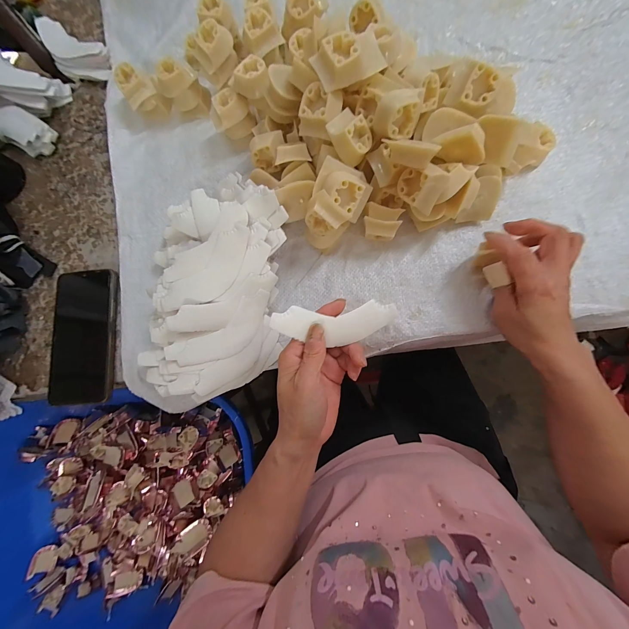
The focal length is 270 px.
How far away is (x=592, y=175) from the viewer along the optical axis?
298mm

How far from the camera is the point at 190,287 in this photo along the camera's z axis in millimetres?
279

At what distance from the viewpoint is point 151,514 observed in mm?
430

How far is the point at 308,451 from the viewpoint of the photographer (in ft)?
0.801

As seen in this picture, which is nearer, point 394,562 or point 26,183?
point 394,562

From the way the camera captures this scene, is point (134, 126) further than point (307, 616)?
Yes

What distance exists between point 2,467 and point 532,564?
2.697ft

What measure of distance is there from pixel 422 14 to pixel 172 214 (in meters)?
0.403

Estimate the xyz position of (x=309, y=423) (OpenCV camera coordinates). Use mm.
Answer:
(-4, 91, 223)

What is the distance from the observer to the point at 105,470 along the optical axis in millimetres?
406

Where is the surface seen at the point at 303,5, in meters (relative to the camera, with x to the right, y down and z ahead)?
(-0.012, -0.351, 0.304)

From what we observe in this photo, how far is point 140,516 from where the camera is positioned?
15.95 inches

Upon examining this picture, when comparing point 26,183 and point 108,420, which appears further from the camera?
point 108,420

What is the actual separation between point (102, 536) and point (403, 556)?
1.941 ft

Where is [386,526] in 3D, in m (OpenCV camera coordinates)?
(0.065, 0.192, 0.243)

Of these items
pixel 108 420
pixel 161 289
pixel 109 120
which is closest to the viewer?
pixel 161 289

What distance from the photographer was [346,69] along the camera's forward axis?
0.235 m

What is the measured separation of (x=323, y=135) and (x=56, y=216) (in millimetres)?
381

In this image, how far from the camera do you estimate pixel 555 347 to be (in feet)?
0.796

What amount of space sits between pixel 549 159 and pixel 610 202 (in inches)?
3.13

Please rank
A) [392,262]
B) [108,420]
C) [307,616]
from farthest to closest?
[108,420]
[392,262]
[307,616]

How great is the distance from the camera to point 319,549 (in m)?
0.229

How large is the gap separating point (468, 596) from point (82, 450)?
2.001 ft
